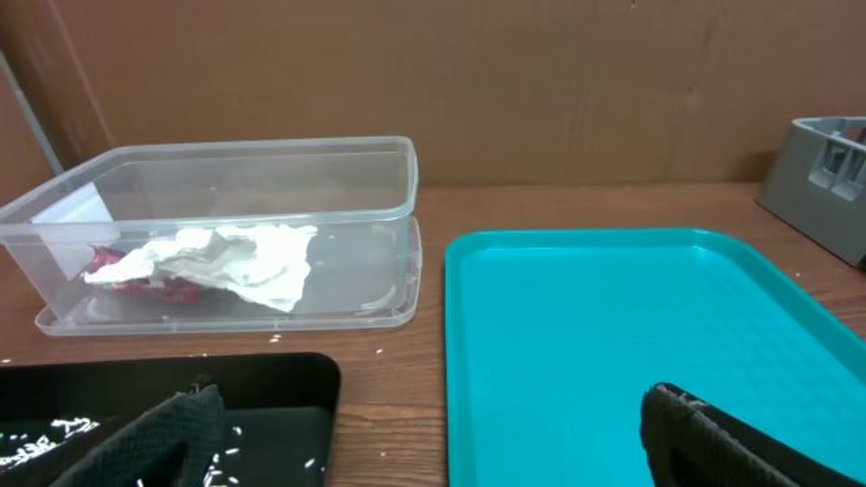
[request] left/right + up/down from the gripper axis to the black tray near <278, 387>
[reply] Left by 0.101 meters; down by 0.136 meters.
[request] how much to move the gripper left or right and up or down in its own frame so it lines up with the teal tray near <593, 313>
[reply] Right by 0.134 meters; down by 0.143 meters.
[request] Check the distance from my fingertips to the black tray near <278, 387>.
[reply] 0.223 meters.
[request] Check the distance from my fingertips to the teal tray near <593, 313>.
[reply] 0.308 meters.
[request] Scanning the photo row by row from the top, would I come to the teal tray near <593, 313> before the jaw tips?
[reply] Yes.
